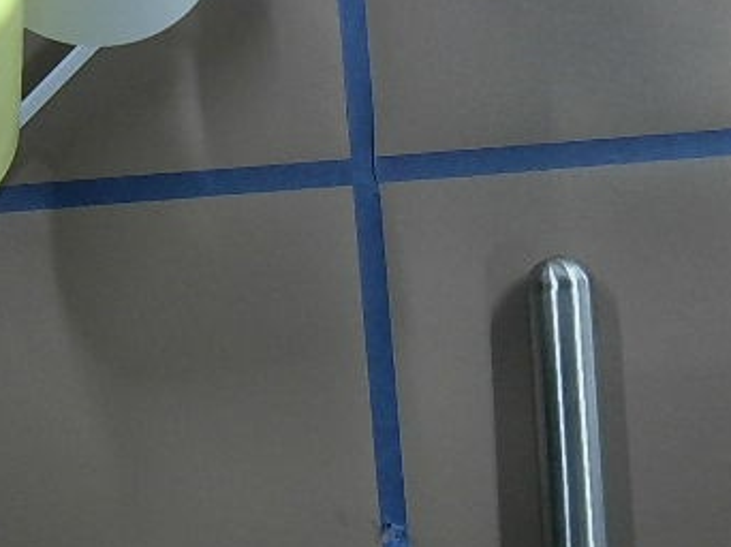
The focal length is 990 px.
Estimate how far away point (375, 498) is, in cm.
36.5
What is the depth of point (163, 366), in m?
0.36
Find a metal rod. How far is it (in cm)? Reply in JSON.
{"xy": [561, 293], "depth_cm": 35.1}
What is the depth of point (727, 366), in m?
0.37
